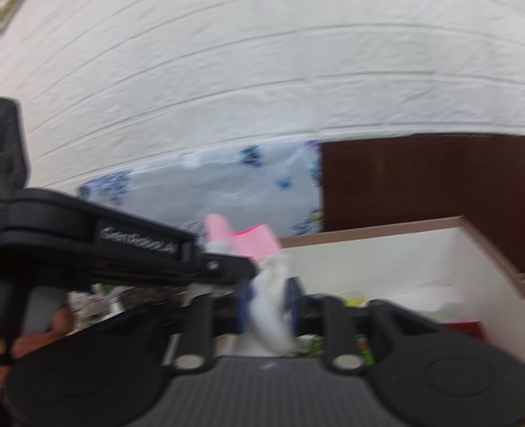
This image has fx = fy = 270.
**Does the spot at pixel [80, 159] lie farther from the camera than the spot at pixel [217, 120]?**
yes

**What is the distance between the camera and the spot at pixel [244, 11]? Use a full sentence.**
The spot at pixel [244, 11] appears at a camera distance of 35.3 centimetres.

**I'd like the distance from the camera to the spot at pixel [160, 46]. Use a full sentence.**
The camera is separated from the spot at pixel [160, 46] by 39.4 centimetres.

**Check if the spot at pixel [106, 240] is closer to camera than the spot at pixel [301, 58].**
yes

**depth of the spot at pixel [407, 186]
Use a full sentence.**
From the look of it, the spot at pixel [407, 186] is 36.8 centimetres from the camera.

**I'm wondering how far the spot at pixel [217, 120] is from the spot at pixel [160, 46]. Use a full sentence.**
The direct distance between the spot at pixel [160, 46] and the spot at pixel [217, 120] works out to 18.4 centimetres.

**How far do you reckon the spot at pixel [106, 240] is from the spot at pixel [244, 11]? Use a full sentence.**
The vector from the spot at pixel [106, 240] to the spot at pixel [244, 11] has a length of 43.5 centimetres.

